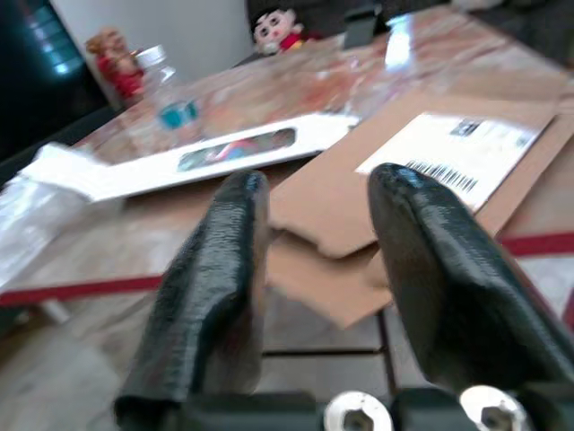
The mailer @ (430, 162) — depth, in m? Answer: ~0.232 meters
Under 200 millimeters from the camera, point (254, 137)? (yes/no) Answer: no
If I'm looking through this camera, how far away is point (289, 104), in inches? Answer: ~20.3 inches
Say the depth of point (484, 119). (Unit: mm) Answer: ~260 millimeters
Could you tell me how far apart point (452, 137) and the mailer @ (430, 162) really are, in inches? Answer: ~1.4 inches
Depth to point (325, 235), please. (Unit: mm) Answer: ~196 millimeters
